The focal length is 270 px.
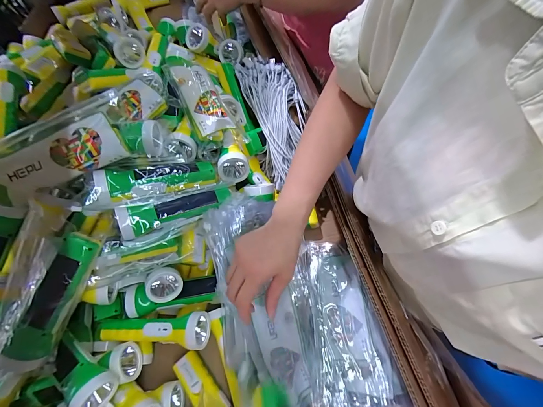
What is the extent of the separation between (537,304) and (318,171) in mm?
246

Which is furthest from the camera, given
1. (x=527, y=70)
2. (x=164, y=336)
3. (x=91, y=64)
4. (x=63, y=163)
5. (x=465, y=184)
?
(x=91, y=64)

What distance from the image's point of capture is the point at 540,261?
16.3cm

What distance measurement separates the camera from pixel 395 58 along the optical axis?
0.782 ft

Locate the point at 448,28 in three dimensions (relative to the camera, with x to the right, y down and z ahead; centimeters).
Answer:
(12.0, -11.9, 18.2)

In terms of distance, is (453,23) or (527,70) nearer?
(527,70)

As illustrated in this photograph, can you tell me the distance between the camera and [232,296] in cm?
33.3

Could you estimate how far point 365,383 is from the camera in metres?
0.421

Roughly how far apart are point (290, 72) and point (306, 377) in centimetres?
55.8

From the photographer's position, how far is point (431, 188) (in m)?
0.217

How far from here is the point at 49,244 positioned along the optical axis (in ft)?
1.099

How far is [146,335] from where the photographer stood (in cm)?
39.9

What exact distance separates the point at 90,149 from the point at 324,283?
419 mm

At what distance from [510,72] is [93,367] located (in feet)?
1.652

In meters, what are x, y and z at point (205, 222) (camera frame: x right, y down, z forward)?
(-0.097, 0.029, 0.397)

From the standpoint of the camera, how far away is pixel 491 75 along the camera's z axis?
6.75 inches

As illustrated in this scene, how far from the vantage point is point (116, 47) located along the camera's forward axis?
0.508m

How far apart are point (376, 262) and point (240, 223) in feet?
0.698

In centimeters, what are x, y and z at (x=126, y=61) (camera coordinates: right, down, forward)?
(-27.5, -26.9, 50.8)

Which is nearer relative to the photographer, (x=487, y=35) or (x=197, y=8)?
(x=487, y=35)

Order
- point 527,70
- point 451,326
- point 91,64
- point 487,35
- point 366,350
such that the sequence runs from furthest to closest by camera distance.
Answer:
1. point 91,64
2. point 366,350
3. point 451,326
4. point 487,35
5. point 527,70

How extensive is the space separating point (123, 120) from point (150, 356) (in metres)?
0.386

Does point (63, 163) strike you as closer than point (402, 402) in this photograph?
Yes
